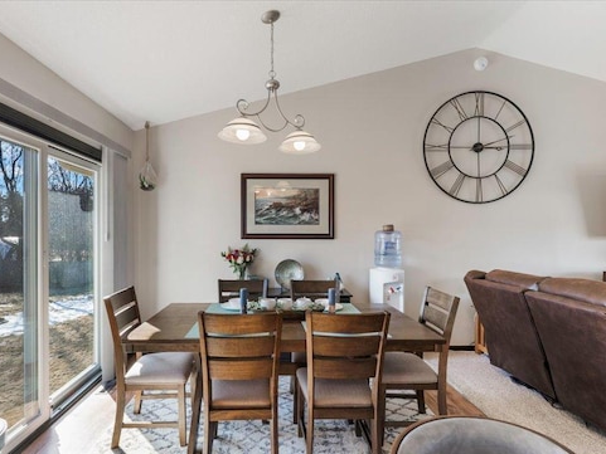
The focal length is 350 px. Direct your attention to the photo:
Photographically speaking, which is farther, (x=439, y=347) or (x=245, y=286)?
(x=245, y=286)

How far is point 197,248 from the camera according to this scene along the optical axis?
3777 mm

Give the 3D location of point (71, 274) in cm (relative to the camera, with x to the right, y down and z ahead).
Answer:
(-193, 40, 278)

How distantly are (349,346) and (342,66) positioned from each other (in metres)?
2.82

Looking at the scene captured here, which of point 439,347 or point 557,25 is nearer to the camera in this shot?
point 439,347

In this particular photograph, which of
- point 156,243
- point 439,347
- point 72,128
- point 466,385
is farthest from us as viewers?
point 156,243

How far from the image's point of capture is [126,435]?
2.25m

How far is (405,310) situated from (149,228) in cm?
295

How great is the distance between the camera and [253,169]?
380 centimetres

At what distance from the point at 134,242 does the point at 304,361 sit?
232cm

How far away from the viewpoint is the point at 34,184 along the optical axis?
229 cm

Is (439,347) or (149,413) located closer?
(439,347)

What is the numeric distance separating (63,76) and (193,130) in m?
1.48

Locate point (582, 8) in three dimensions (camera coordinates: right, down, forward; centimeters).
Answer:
(235, -185, 309)

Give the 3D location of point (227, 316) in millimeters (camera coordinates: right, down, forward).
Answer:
(-390, 456, 1757)

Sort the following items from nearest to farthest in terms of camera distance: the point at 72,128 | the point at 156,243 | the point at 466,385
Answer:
1. the point at 72,128
2. the point at 466,385
3. the point at 156,243

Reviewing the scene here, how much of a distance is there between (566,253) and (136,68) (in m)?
4.65

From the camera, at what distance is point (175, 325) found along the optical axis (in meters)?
2.17

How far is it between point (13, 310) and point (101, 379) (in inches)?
50.0

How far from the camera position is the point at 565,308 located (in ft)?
7.33

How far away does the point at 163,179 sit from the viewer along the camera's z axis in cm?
374

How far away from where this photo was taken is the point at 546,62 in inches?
155

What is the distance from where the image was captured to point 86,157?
9.50 feet
